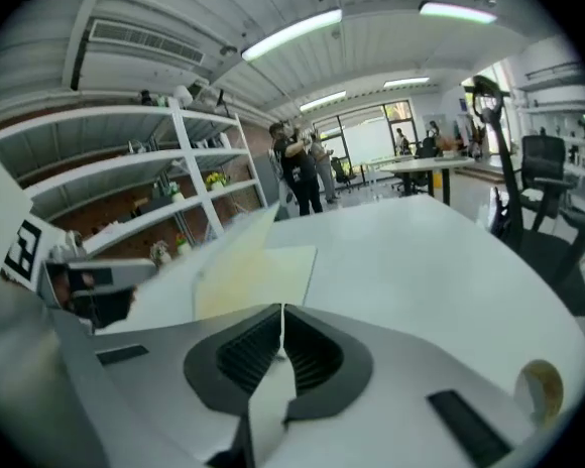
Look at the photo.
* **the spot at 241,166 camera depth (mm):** 2690
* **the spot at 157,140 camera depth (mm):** 1181
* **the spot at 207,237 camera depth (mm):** 1397
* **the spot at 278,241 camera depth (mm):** 404
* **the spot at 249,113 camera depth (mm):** 2703
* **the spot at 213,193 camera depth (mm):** 1306
